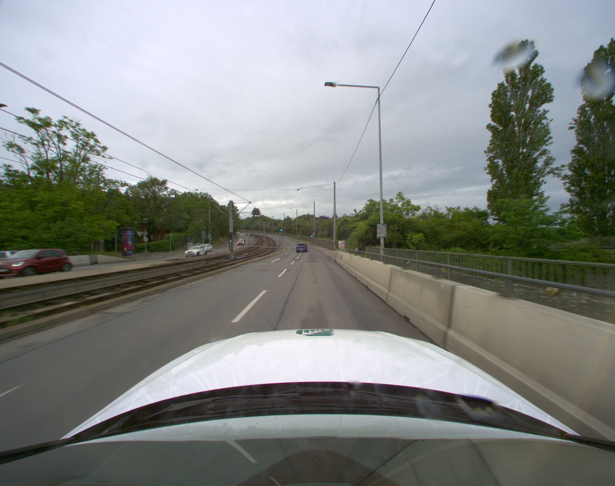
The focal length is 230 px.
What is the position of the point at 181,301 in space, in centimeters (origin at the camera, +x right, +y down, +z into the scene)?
(-345, 157, 609)

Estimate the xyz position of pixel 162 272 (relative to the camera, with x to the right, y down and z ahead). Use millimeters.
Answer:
(-8302, 1698, 12756)

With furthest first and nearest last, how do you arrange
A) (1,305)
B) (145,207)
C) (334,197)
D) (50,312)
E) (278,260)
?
1. (145,207)
2. (334,197)
3. (278,260)
4. (1,305)
5. (50,312)

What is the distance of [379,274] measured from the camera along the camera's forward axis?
6749mm

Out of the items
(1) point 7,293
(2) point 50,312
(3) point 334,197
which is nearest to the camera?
(2) point 50,312

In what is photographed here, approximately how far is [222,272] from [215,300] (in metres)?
6.56

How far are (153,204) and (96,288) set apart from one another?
54.3 meters

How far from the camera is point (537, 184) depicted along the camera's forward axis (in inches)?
1126

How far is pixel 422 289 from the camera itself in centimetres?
415

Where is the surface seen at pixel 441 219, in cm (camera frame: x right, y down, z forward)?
(1554, -257, 2751)

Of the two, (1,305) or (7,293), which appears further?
(7,293)

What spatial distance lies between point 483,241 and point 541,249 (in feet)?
19.8

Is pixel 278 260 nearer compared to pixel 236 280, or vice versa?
pixel 236 280

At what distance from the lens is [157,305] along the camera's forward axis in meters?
5.78

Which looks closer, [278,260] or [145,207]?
[278,260]

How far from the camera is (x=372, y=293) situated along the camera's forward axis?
698cm

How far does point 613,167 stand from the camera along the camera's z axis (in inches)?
1162

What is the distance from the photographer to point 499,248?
22.0 meters

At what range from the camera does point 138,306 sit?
573cm

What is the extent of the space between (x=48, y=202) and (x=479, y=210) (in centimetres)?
4742

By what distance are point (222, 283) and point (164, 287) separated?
1878 mm

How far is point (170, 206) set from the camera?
56.8 metres

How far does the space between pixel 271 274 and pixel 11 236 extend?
26648 millimetres
